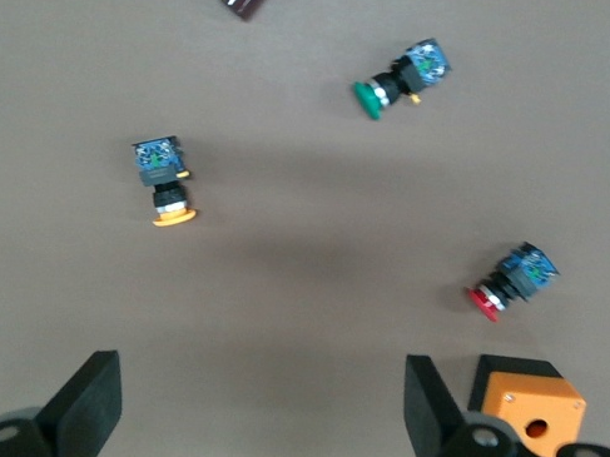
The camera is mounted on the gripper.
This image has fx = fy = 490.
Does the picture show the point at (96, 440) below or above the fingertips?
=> below
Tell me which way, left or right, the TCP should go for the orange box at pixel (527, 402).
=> right
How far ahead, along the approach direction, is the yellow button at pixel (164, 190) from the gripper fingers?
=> 277 millimetres
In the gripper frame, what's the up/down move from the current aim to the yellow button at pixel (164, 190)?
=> up 26 millimetres
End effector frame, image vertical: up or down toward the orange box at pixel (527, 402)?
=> down
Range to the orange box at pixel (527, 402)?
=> 440 millimetres
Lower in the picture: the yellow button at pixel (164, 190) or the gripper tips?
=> the gripper tips
